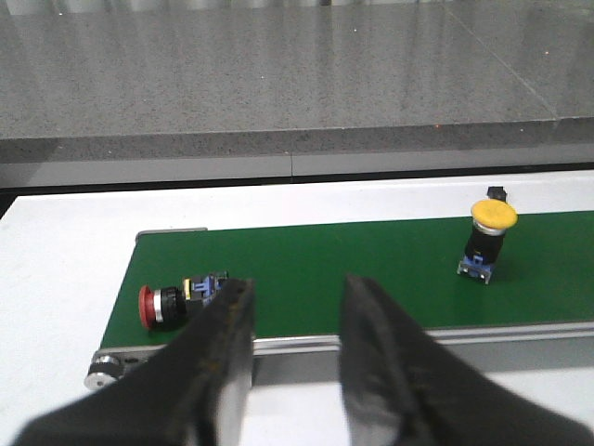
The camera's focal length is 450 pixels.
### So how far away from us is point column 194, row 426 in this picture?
6.3 centimetres

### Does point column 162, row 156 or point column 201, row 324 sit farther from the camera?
Point column 162, row 156

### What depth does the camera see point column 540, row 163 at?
68.6 centimetres

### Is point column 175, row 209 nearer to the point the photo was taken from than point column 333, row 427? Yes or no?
No

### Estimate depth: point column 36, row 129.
65.2 centimetres

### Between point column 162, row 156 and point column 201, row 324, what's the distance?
60.0 centimetres

